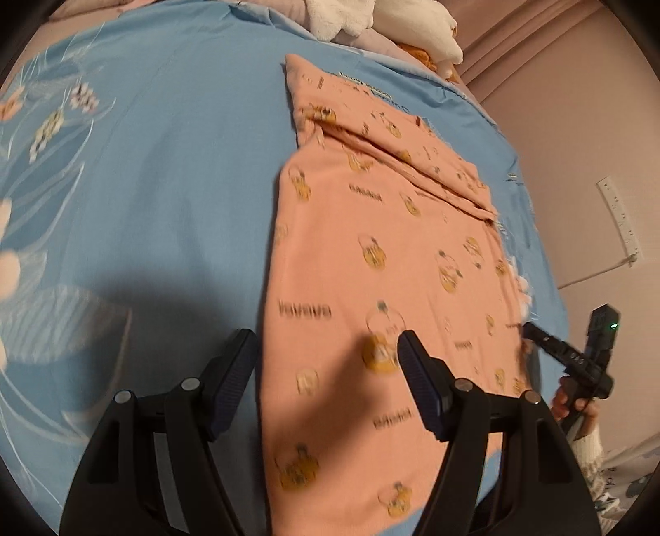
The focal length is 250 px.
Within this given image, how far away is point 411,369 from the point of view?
9.4 cm

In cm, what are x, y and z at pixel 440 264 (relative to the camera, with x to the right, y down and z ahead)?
(9.4, -0.7, 19.7)

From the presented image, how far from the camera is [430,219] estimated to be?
0.716 feet

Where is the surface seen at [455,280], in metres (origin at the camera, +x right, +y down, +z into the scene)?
(0.111, 0.007, 0.201)

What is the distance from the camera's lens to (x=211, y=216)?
0.120 meters

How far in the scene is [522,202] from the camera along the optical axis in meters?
0.550

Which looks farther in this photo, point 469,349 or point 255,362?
point 469,349

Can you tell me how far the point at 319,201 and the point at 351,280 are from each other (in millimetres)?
53

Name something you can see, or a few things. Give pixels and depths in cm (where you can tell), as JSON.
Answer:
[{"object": "blue bedsheet", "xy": [157, 173], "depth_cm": 11.1}, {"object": "small salmon-pink garment", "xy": [384, 264], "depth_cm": 15.9}, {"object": "cloth", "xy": [412, 275], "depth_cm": 17.0}, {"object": "wall", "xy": [578, 144]}]

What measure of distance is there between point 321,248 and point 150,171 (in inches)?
4.36

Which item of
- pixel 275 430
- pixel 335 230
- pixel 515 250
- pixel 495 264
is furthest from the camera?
pixel 515 250

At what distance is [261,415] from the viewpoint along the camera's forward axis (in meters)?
0.095

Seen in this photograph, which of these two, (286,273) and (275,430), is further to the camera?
(286,273)

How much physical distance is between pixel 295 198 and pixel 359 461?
14.7cm

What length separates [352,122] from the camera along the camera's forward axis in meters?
0.184

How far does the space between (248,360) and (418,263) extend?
13.7 centimetres

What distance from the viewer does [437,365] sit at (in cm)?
8.5

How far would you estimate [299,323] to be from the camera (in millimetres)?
115
